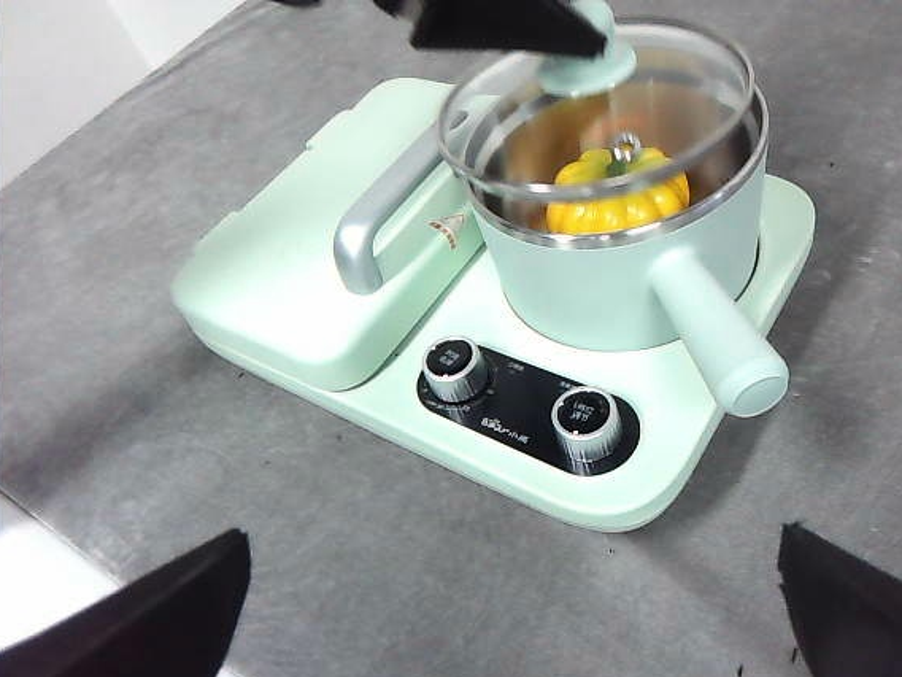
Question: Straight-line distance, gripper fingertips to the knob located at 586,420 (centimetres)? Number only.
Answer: 23.0

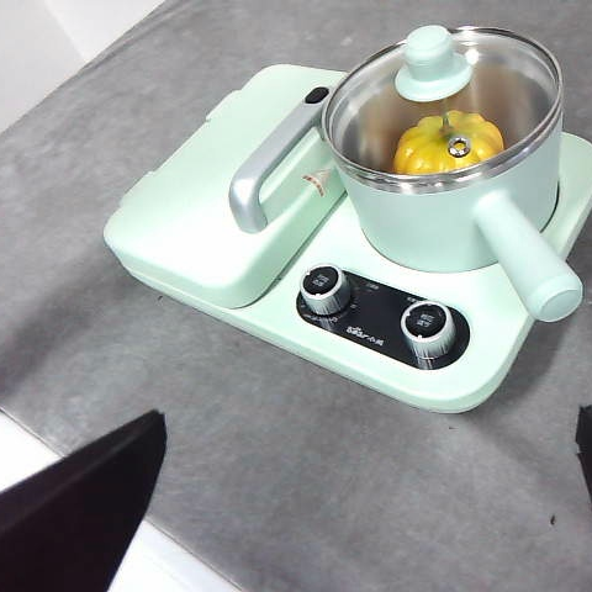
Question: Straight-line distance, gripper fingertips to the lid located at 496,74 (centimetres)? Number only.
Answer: 33.1

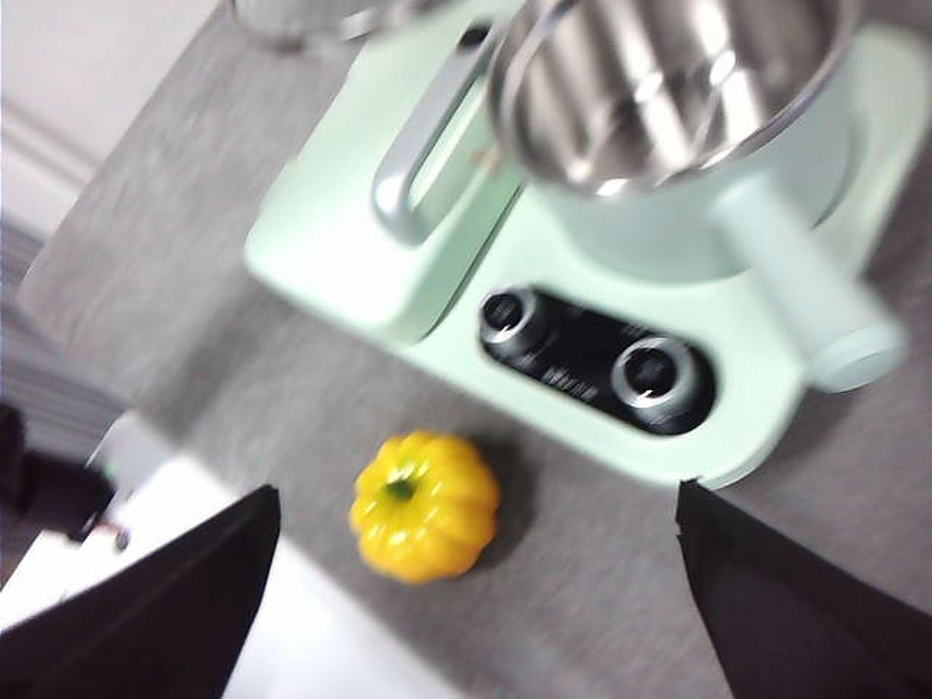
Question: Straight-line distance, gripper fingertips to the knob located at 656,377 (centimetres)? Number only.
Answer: 18.4

